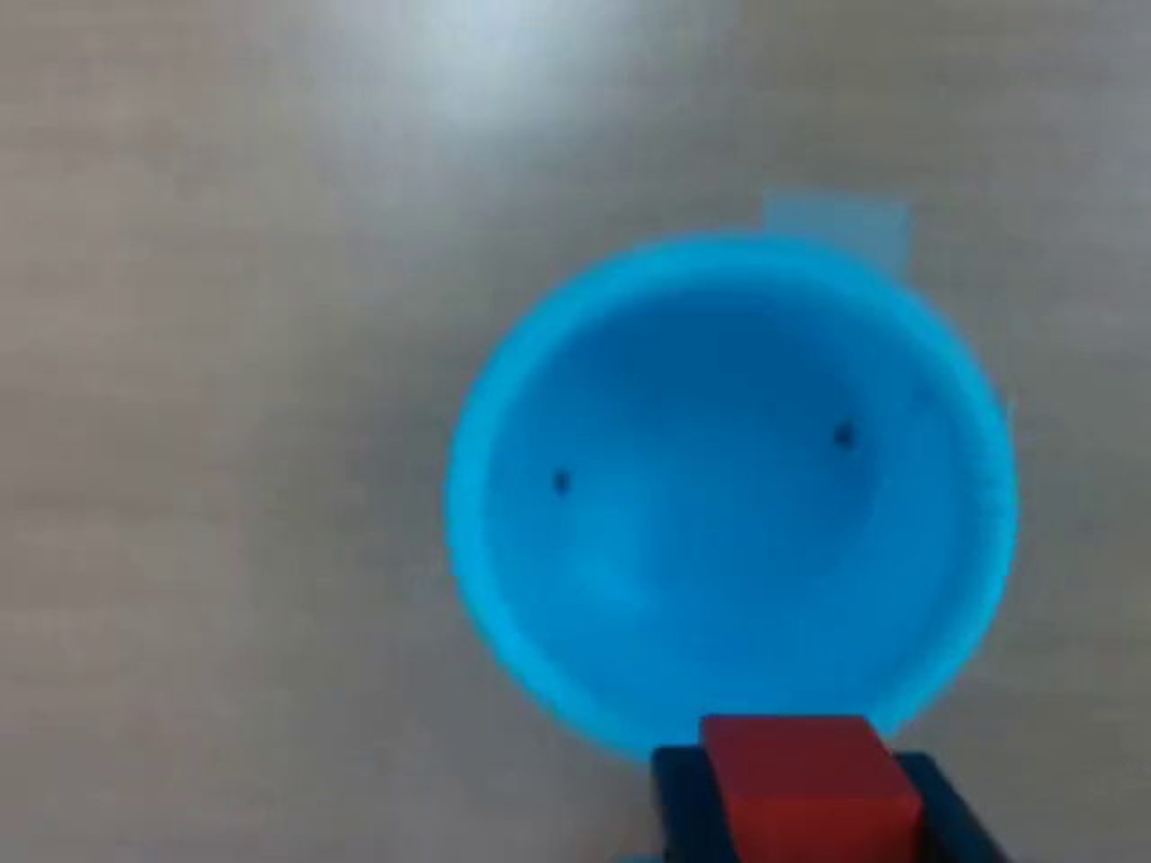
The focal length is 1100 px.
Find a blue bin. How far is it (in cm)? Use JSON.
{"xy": [732, 475], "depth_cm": 26.3}
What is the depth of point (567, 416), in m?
0.260
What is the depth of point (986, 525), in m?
0.189
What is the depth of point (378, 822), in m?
0.286
